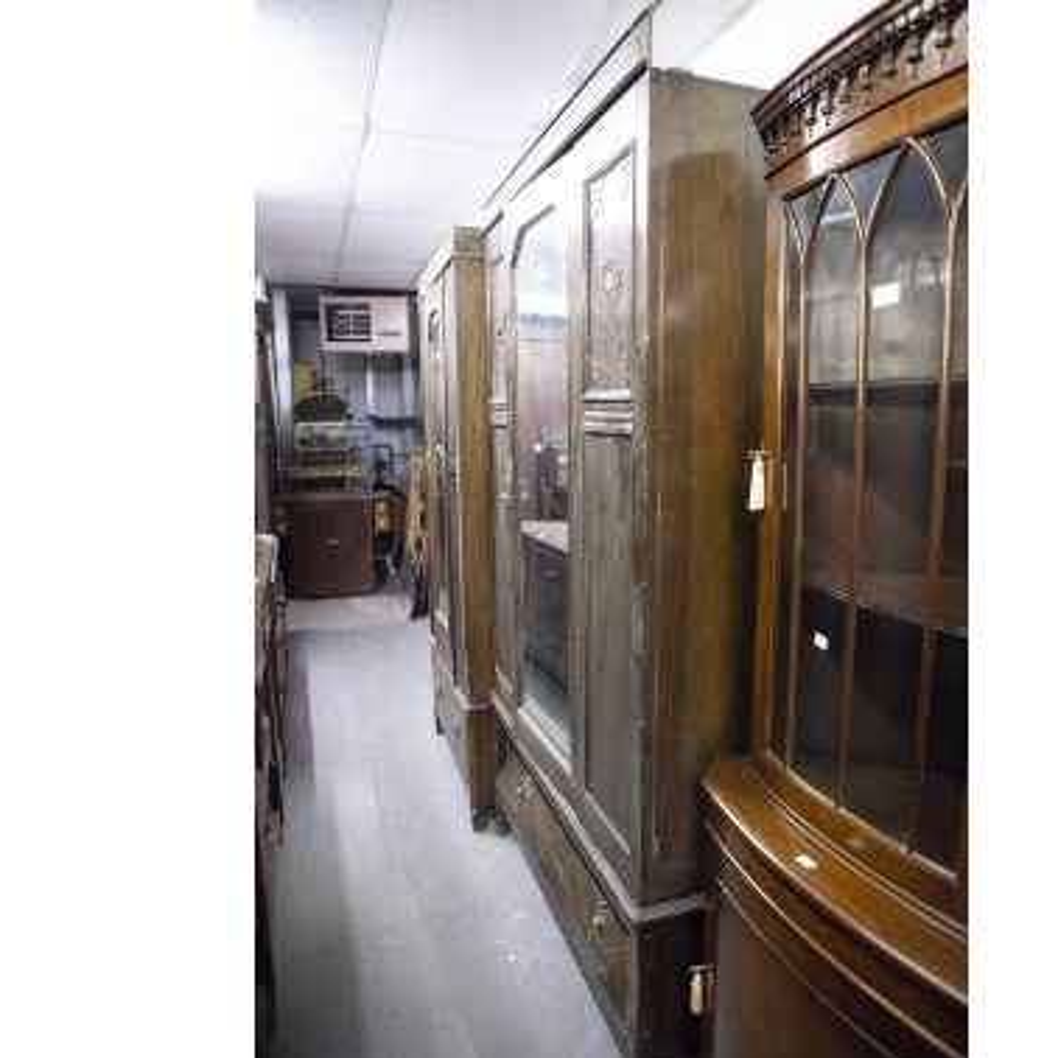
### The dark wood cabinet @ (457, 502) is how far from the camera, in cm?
281.7 cm from the camera.

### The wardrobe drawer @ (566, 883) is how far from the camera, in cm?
212.7 cm from the camera.

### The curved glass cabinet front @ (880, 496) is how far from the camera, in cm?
131.6 cm from the camera.

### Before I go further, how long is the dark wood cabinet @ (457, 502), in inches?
Around 66.7 in, longest side.

